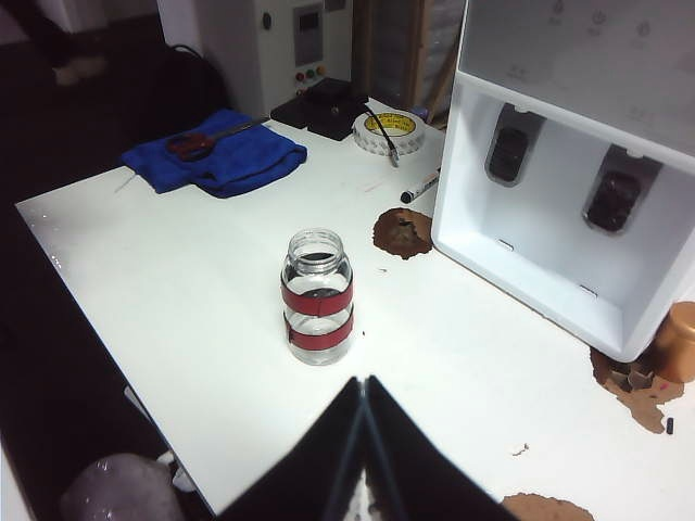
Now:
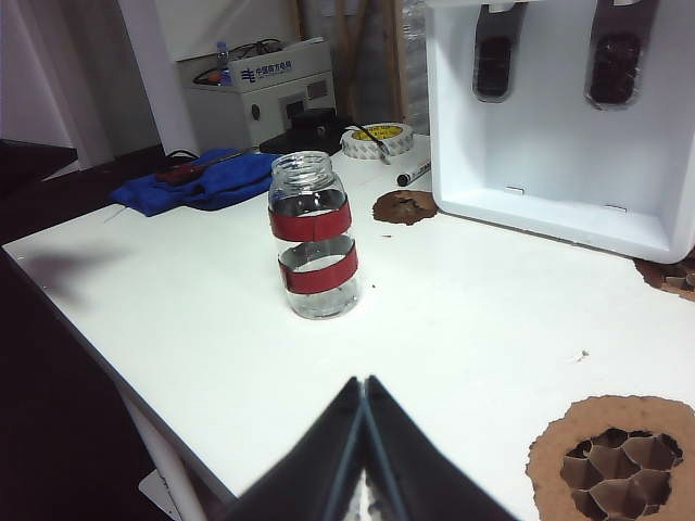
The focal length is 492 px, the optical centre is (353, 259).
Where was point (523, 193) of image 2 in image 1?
[512, 250]
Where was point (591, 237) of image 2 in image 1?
[560, 318]
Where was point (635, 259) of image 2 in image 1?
[592, 348]
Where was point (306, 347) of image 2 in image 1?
[299, 396]
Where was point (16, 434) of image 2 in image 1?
[7, 322]
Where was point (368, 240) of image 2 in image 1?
[365, 272]
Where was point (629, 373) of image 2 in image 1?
[555, 475]
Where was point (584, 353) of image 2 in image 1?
[526, 446]
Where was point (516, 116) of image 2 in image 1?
[520, 189]
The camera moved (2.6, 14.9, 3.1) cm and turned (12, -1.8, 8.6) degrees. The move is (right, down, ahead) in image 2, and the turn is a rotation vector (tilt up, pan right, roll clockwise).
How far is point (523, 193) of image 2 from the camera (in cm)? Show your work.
Match in image 1: (512, 250)
Lens distortion: small
With the camera's turn undone = (512, 250) rotated by (-12, 1.8, -8.6) degrees = (536, 329)
Shift in y = 329 - 193 = 136 px
Pixels from centre = 329 - 259 = 70 px
Depth = (focal length · move down - pixels from centre · move ahead) / shift = (492 · 14.9 - 70 · 3.1) / 136 = (7330.8 - 217) / 136 = 7113.8 / 136 = 52.3 cm
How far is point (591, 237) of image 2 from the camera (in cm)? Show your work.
Match in image 1: (560, 318)
Lens distortion: small
With the camera's turn undone = (560, 318) rotated by (-12, 1.8, -8.6) degrees = (603, 393)
Shift in y = 393 - 237 = 156 px
Pixels from centre = 393 - 259 = 134 px
Depth = (focal length · move down - pixels from centre · move ahead) / shift = (492 · 14.9 - 134 · 3.1) / 156 = (7330.8 - 415.4) / 156 = 6915.4 / 156 = 44.3 cm
